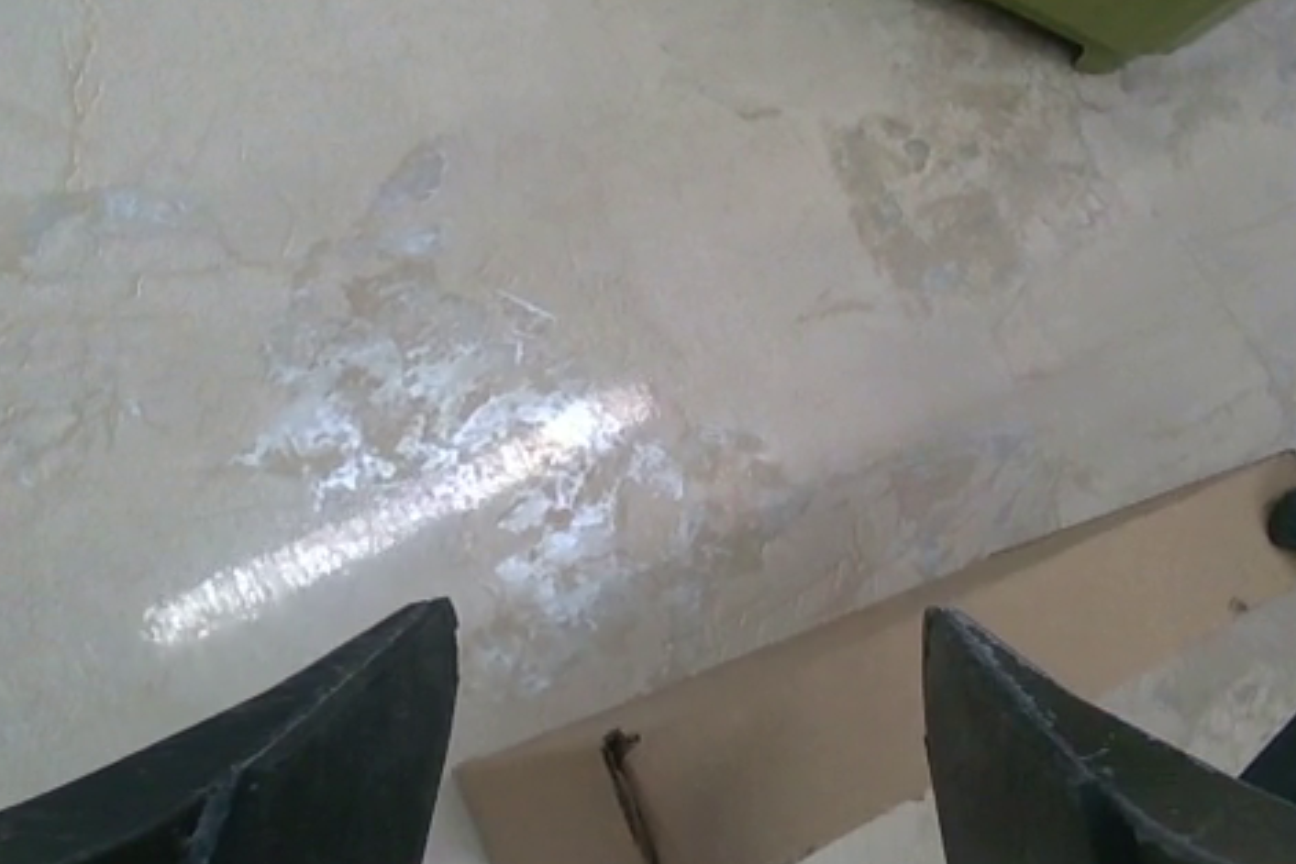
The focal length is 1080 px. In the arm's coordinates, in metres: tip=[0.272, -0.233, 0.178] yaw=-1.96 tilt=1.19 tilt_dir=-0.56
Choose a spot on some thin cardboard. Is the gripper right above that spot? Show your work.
Thin cardboard: at (675, 799)
Spot straight below the gripper: (459, 713)
Offset right in the image ≈ 0.014 m
Offset up in the image ≈ -0.023 m
Image right, in the arm's axes = (cos(yaw), sin(yaw)) = (cos(-1.96), sin(-1.96)) = (-0.379, -0.925)
Image up, in the arm's axes = (-sin(yaw), cos(yaw)) = (0.925, -0.379)
Move = offset right · image right + offset up · image up = 0.014 · (-0.379, -0.925) + (-0.023) · (0.925, -0.379) = (-0.027, -0.004) m
Goal = tip + move = (0.272, -0.233) + (-0.027, -0.004) = (0.245, -0.237) m
Length of the move = √((-0.027)² + (-0.004)²) = 0.027 m
Lined up (within 0.02 m)? 0.027 ≥ 0.02, so no
